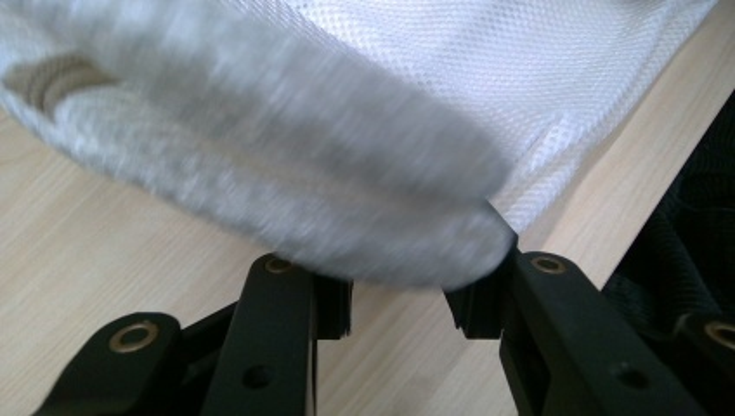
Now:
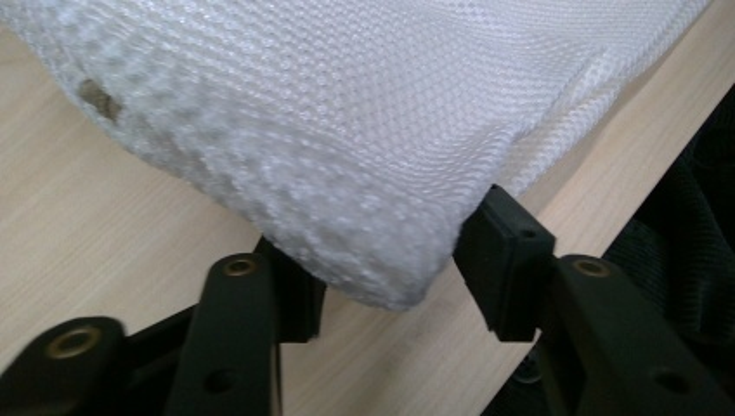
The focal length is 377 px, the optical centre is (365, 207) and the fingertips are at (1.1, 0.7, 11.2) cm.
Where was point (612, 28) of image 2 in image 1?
[572, 93]
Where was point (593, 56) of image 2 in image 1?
[549, 125]
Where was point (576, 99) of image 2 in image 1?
[536, 168]
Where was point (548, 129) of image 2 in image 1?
[509, 203]
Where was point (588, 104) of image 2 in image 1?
[549, 177]
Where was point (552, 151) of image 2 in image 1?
[515, 224]
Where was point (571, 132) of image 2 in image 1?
[533, 205]
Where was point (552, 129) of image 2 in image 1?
[512, 203]
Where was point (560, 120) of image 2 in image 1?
[521, 194]
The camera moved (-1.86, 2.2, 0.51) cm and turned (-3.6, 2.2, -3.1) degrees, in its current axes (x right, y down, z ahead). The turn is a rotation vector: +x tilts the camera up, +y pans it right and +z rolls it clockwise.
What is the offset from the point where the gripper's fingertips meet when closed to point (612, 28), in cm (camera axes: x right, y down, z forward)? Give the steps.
In image 1: (572, 93)
Lens distortion: small
With the camera's turn undone = (572, 93) rotated by (3.6, -2.2, 3.1) degrees = (564, 80)
Parallax in y = 80 − 28 = 52 px
Pixels from centre = 80 − 207 = -127 px
Depth = (focal length × move down − pixels from centre × move ahead) ÷ parallax = (377 × 2.2 − (-127) × 0.51) ÷ 52 = (829.4 − (-64.77)) ÷ 52 = 894.17 ÷ 52 = 17.2 cm
Right of the camera ≈ 11.4 cm
Down from the camera ≈ -8.3 cm
From the fingertips = (right, down, depth) − fingertips = (11.4, -8.3, 17.2) − (1.1, 0.7, 11.2) = (10.3, -9.0, 6.0) cm
If I closed now, would that point be between the fingertips? no
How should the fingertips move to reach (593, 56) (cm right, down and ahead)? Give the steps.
In image 1: (549, 125)
Lens distortion: small
With the camera's turn undone = (549, 125) rotated by (3.6, -2.2, 3.1) degrees = (539, 111)
Parallax in y = 111 − 56 = 55 px
Pixels from centre = 111 − 207 = -96 px
Depth = (focal length × move down − pixels from centre × move ahead) ÷ parallax = (377 × 2.2 − (-96) × 0.51) ÷ 55 = (829.4 − (-48.96)) ÷ 55 = 878.36 ÷ 55 = 16.0 cm
Right of the camera ≈ 9.8 cm
Down from the camera ≈ -6.5 cm
From the fingertips = (right, down, depth) − fingertips = (9.8, -6.5, 16.0) − (1.1, 0.7, 11.2) = (8.7, -7.2, 4.8) cm
If I closed now, would that point be between the fingertips? no
